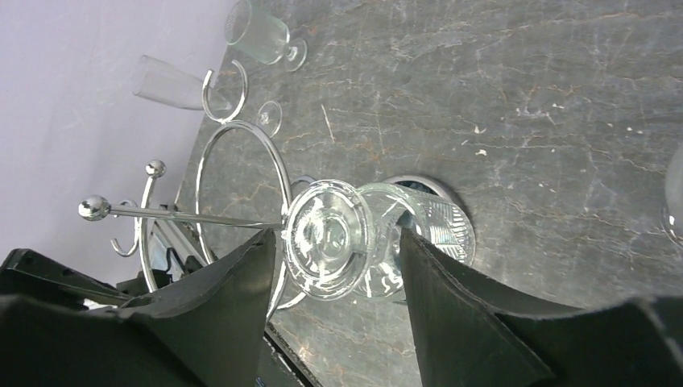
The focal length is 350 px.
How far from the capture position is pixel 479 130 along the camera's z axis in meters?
0.36

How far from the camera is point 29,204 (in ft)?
2.20

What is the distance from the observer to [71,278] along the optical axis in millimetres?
350

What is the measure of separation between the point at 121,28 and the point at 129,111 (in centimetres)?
15.9

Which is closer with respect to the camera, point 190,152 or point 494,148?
point 494,148

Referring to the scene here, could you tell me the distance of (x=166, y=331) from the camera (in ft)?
0.18

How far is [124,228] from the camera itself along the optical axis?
2.668 ft

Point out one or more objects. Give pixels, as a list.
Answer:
- top ring (241, 172)

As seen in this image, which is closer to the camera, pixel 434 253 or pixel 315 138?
pixel 434 253

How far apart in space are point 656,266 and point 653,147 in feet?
0.30

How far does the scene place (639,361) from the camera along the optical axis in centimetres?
3.4

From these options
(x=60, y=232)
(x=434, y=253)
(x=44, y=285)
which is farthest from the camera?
(x=60, y=232)

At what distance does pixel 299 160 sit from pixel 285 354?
0.29m

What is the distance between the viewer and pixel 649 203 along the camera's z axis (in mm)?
268

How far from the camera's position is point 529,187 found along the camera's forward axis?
32.4 cm

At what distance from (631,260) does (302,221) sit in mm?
269

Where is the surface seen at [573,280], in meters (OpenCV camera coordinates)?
(0.199, 0.073, 0.294)

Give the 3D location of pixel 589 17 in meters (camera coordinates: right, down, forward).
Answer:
(0.225, -0.159, 0.310)
